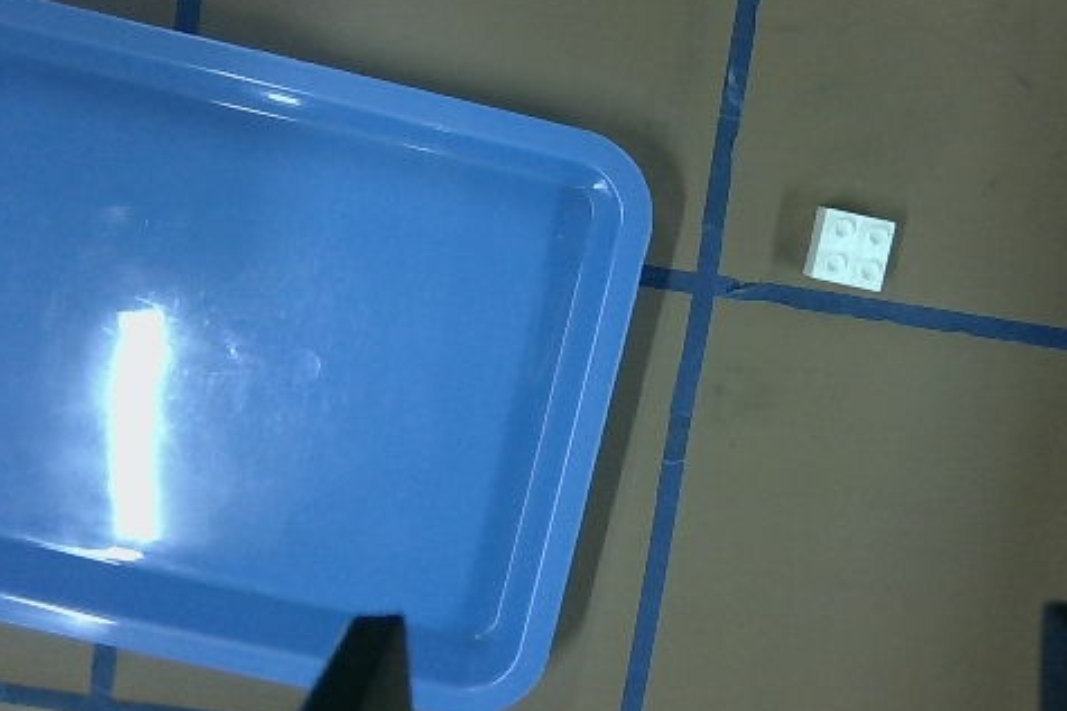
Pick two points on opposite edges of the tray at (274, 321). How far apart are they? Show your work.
Real span ≈ 26.3 cm
Opposite edges: (159, 653), (295, 61)
Span in pixels = sqrt((295 - 159)^2 + (653 - 61)^2) = 607 px
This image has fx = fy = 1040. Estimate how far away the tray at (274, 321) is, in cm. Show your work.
Distance from the camera = focal length * real span / span in pixels = 1040 * 26.3 / 607 = 45.1 cm
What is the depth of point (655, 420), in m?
0.485
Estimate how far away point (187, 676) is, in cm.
48.8
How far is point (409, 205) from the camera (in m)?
0.471
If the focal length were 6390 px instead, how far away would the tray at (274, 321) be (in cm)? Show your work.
Distance from the camera = focal length * real span / span in pixels = 6390 * 26.3 / 607 = 276.9 cm
